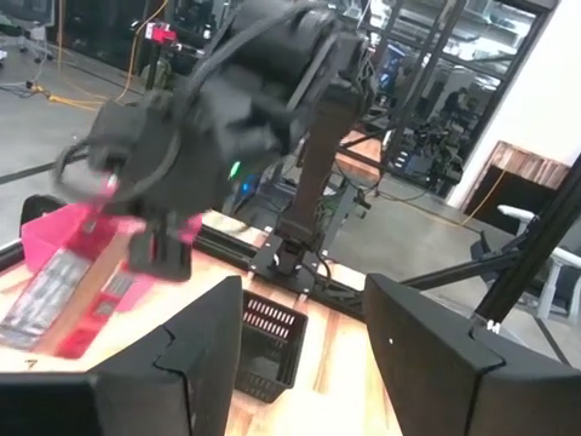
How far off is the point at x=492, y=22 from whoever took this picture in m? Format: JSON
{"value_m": 4.08}
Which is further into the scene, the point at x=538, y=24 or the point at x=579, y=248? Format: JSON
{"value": "point at x=538, y=24"}
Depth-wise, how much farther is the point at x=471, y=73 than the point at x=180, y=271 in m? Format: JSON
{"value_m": 3.94}
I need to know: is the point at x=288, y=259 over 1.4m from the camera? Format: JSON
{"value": false}
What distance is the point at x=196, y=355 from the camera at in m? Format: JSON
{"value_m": 0.06}
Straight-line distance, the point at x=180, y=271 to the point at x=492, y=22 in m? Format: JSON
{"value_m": 4.78}
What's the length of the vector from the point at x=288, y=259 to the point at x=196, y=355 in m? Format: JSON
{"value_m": 0.69}
